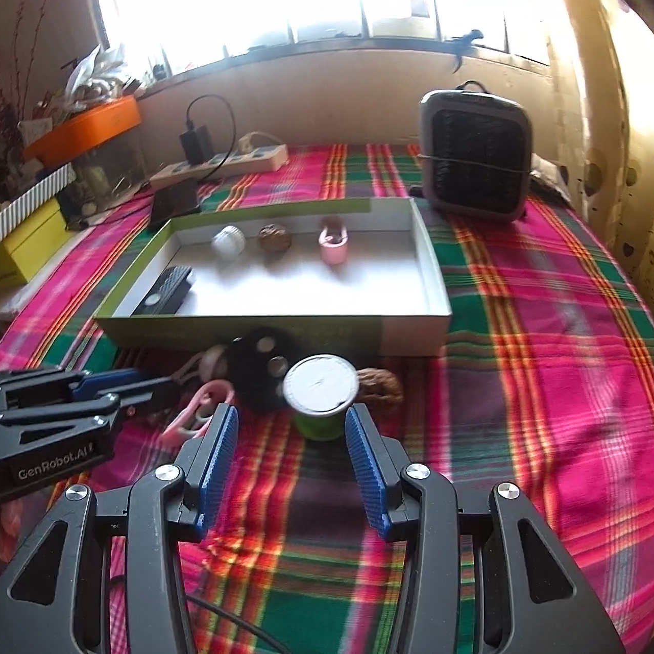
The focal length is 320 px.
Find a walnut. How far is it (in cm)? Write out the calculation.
Position in the image: (379, 389)
Opposite edges: (379, 408), (381, 368)
Size in the image = √((381 - 379)² + (408 - 368)²) = 40 px
True size ≈ 1.9 cm
Distance from the camera = focal length × true size / size in the image = 320 × 1.9 / 40 = 15.2 cm
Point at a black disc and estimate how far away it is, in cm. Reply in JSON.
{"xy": [257, 367], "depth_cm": 16.9}
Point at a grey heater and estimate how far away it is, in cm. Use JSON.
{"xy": [474, 152], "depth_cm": 22.0}
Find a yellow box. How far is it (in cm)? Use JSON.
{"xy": [29, 241], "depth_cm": 38.2}
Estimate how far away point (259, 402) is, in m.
0.17
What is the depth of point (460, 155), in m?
0.23
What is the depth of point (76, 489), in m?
0.06
